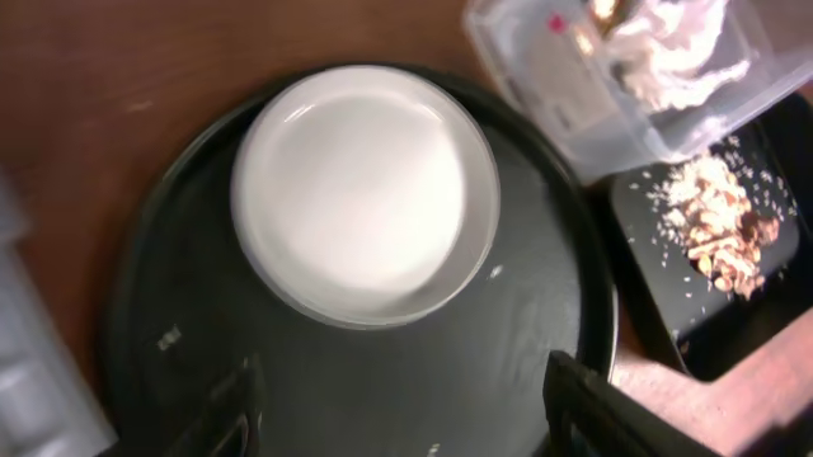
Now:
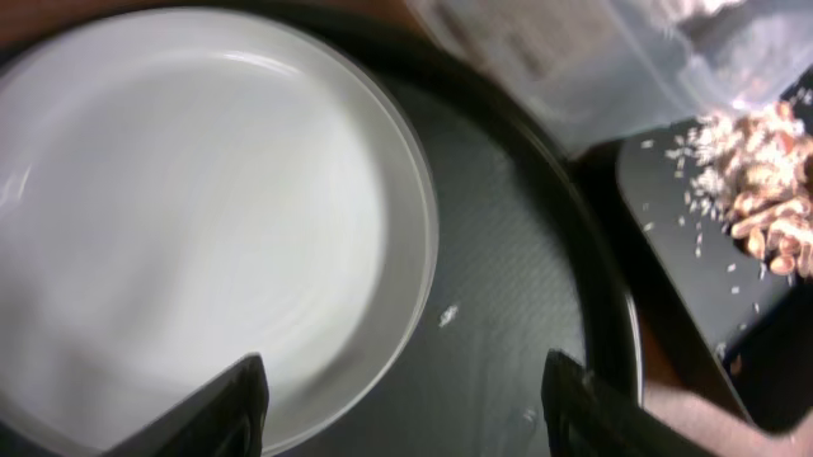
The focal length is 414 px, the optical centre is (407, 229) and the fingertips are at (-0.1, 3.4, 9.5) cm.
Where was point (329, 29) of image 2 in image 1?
[450, 88]
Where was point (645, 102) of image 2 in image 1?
[629, 153]
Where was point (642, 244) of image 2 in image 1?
[626, 250]
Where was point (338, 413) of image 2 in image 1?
[423, 312]
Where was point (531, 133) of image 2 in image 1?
[560, 167]
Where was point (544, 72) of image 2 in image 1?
[571, 130]
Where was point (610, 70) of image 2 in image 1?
[610, 133]
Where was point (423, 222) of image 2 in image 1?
[490, 208]
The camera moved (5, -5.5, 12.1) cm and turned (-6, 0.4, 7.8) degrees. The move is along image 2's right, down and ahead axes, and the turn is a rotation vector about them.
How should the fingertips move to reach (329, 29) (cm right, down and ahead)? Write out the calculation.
Same point in image 1: (450, 88)
Lens distortion: small
Corrected for the turn = (450, 88) rotated by (6, -0.4, -7.8) degrees = (425, 33)
Shift in x = 425 − 329 = 96 px
Pixels from centre = 425 − 407 = 18 px
Depth = (focal length × move right − pixels from centre × move ahead) ÷ shift = (414 × 5 − 18 × 12.1) ÷ 96 = (2070 − 217.8) ÷ 96 = 1852.2 ÷ 96 = 19.3 cm
Right of the camera = (x − centre x) × depth ÷ focal length = (329 − 407) × 19.3 ÷ 414 = -3.6 cm
Down from the camera = (y − centre y) × depth ÷ focal length = (29 − 229) × 19.3 ÷ 414 = -9.3 cm
From the fingertips = (right, down, depth) − fingertips = (-3.6, -9.3, 19.3) − (-0.1, 3.4, 9.5) = (-3.5, -12.7, 9.8) cm
Between the fingers? no
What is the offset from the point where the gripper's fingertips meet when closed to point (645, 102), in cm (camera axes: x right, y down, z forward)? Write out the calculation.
Same point in image 1: (629, 153)
Lens distortion: small
Corrected for the turn = (629, 153) rotated by (6, -0.4, -7.8) degrees = (616, 77)
Shift in x = 616 − 645 = -29 px
Pixels from centre = 616 − 407 = 209 px
Depth = (focal length × move right − pixels from centre × move ahead) ÷ shift = (414 × 5 − 209 × 12.1) ÷ (-29) = (2070 − 2528.9) ÷ (-29) = -458.9 ÷ (-29) = 15.8 cm
Right of the camera ≈ 9.2 cm
Down from the camera ≈ -4.9 cm
From the fingertips = (right, down, depth) − fingertips = (9.2, -4.9, 15.8) − (-0.1, 3.4, 9.5) = (9.3, -8.3, 6.3) cm
Between the fingers? no
